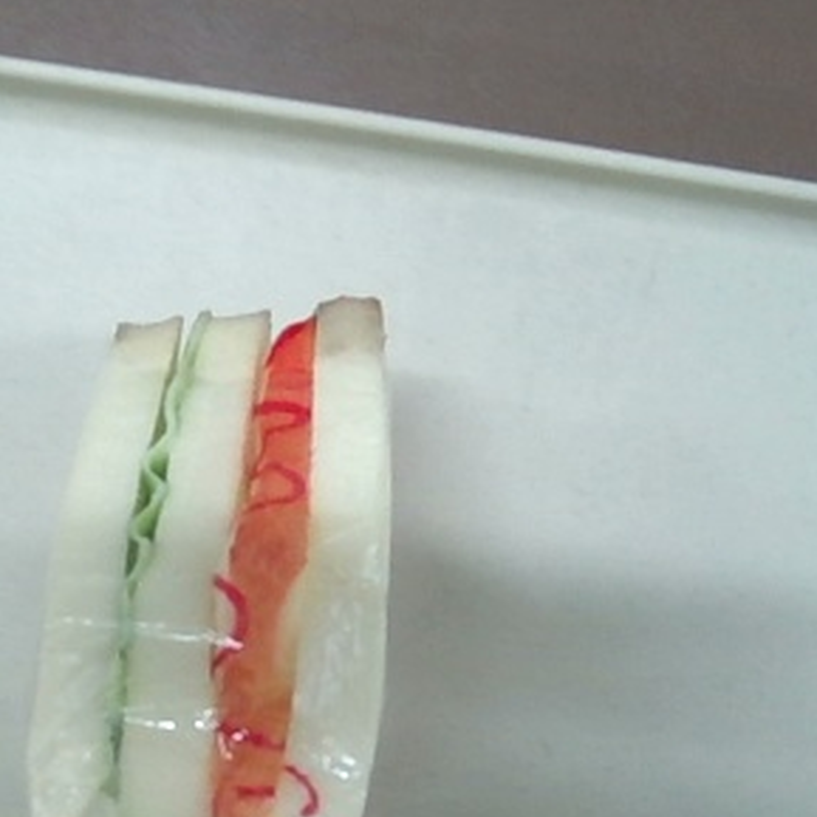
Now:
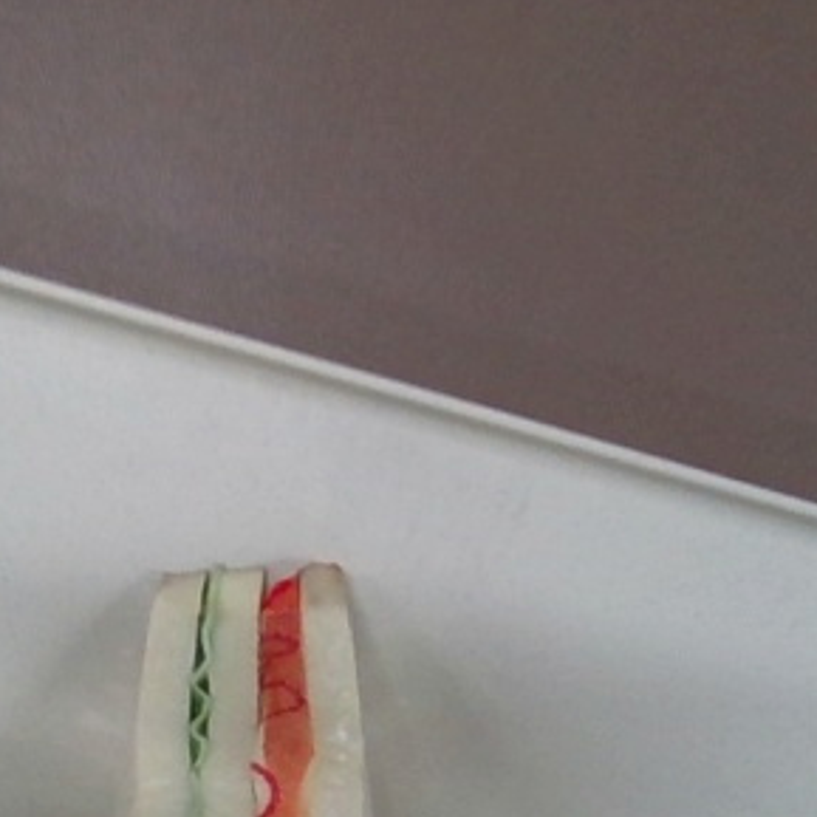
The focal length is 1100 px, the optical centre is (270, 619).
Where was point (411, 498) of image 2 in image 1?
[517, 281]
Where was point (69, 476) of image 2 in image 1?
[111, 305]
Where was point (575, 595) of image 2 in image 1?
[728, 376]
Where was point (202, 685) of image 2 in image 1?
moved
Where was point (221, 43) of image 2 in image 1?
out of view
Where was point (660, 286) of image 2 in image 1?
out of view
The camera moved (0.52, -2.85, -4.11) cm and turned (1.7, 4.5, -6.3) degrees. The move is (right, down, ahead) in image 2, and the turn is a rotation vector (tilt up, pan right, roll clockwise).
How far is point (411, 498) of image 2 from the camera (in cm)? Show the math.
In image 1: (517, 281)
Lens distortion: small
Without the rotation = (517, 281) rotated by (-1.7, -4.5, 6.3) degrees = (459, 345)
Disparity in y = 345 − 498 = -153 px
Pixels from centre = 345 − 619 = -274 px
Depth = (focal length × move down − pixels from centre × move ahead) / disparity = (1100 × (-2.85) − (-274) × (-4.11)) / (-153) = (-3135 − 1126.14) / (-153) = -4261.14 / (-153) = 27.9 cm
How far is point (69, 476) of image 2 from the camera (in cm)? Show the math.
In image 1: (111, 305)
Lens distortion: small
Without the rotation = (111, 305) rotated by (-1.7, -4.5, 6.3) degrees = (58, 316)
Disparity in y = 316 − 476 = -160 px
Pixels from centre = 316 − 619 = -303 px
Depth = (focal length × move down − pixels from centre × move ahead) / disparity = (1100 × (-2.85) − (-303) × (-4.11)) / (-160) = (-3135 − 1245.33) / (-160) = -4380.33 / (-160) = 27.4 cm
